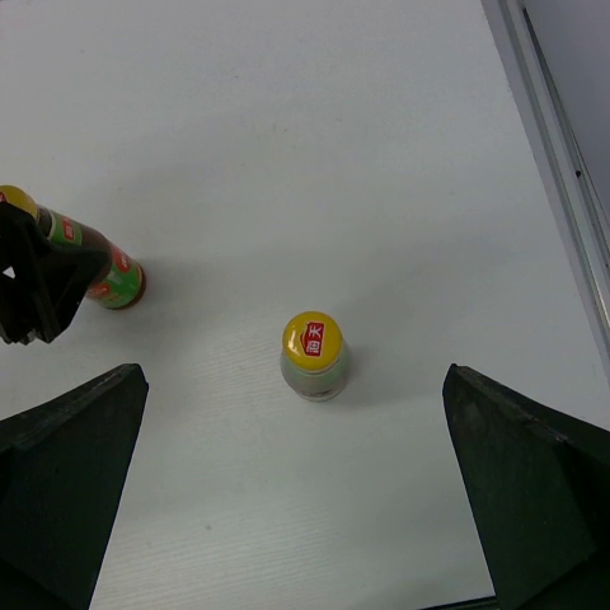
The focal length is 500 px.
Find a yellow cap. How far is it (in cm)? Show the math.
Position in the image: (313, 337)
Endpoints: (292, 320), (333, 362)
Size in the image = √((333 - 292)² + (362 - 320)²) = 59 px
True size ≈ 3.2 cm
Distance = focal length · true size / size in the image = 500 · 3.2 / 59 = 27.1 cm
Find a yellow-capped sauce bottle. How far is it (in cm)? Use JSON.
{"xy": [118, 286], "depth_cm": 43.8}
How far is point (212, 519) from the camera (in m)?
0.434
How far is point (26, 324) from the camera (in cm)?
32.0
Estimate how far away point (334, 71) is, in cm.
52.2
